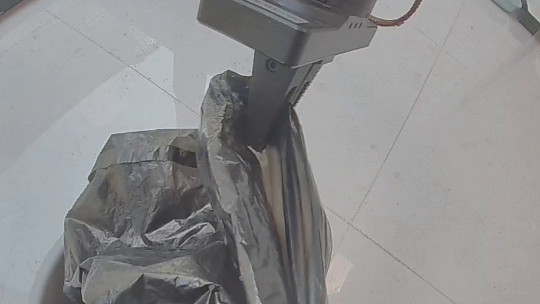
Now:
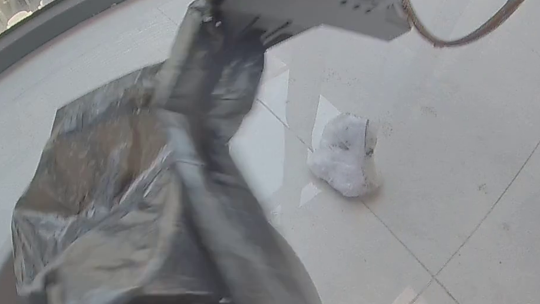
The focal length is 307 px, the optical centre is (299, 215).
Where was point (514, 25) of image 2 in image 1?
out of view
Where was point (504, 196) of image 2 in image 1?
[392, 150]
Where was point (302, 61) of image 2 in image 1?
[203, 53]
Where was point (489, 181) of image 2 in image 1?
[378, 140]
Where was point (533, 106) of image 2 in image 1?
[407, 71]
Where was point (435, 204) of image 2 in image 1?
[339, 166]
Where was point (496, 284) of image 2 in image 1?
[397, 220]
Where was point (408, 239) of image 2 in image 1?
[324, 198]
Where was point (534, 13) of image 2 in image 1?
out of view
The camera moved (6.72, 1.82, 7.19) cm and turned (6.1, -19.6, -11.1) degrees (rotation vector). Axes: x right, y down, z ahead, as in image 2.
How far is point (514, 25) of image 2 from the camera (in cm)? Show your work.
Same point in image 1: out of view, so can't triangulate
Depth ~ 70.0 cm
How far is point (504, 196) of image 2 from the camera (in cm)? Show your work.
Same point in image 1: (392, 150)
Lens distortion: too large to triangulate
Depth ~ 48.0 cm
